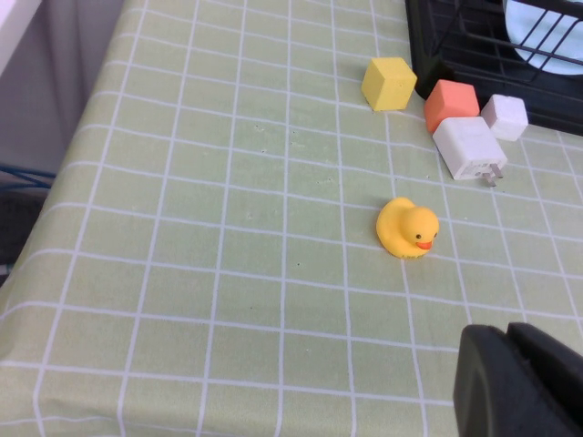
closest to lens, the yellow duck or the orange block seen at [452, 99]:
the yellow duck
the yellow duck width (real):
4.8 cm
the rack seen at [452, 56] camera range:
56.8 cm
